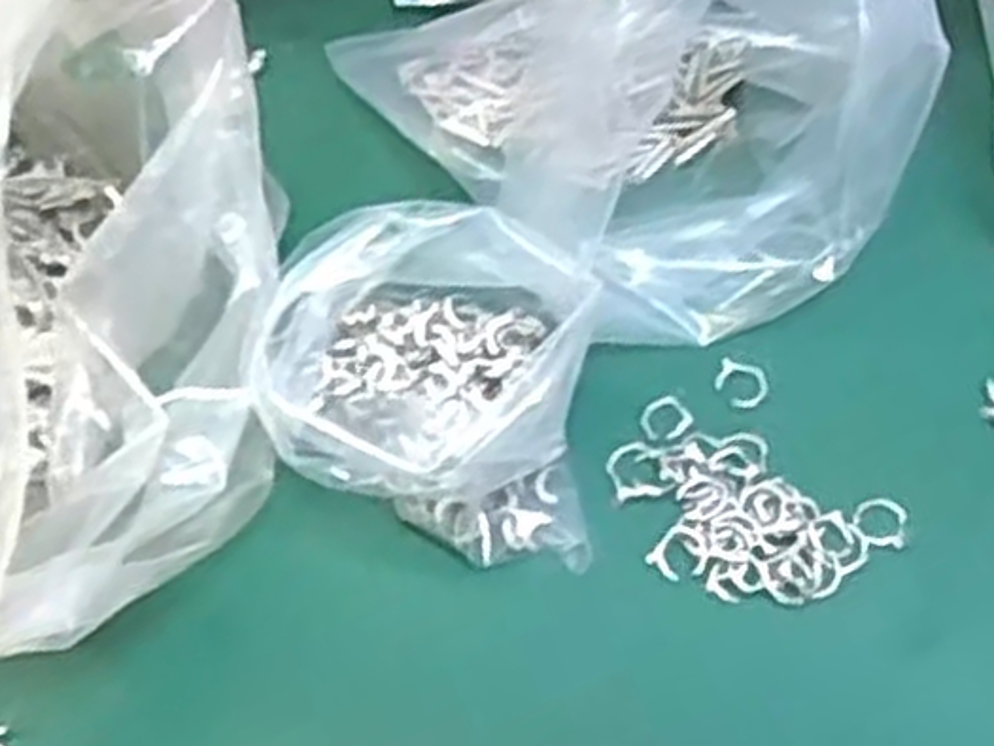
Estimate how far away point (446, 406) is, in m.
0.41
